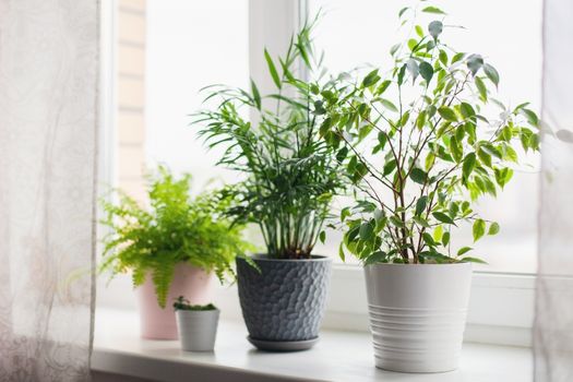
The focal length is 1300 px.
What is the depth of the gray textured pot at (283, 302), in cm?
196.4
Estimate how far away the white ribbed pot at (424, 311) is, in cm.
180.9
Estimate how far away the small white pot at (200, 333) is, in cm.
200.3
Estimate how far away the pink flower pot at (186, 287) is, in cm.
211.9
